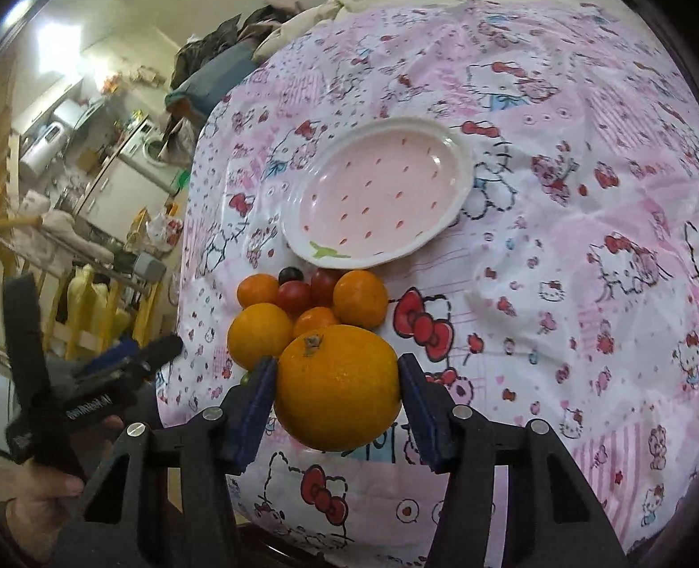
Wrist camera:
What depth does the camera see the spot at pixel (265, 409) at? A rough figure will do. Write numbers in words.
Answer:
nine centimetres
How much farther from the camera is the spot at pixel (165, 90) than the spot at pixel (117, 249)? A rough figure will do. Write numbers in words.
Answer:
thirty-five centimetres
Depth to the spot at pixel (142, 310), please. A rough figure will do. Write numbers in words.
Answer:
one hundred twenty-three centimetres
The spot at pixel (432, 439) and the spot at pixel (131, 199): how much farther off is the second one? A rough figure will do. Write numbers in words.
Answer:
one hundred seventy-six centimetres
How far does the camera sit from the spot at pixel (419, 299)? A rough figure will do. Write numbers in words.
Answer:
twenty centimetres
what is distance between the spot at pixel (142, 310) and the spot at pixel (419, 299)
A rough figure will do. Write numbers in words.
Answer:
one hundred sixty-one centimetres
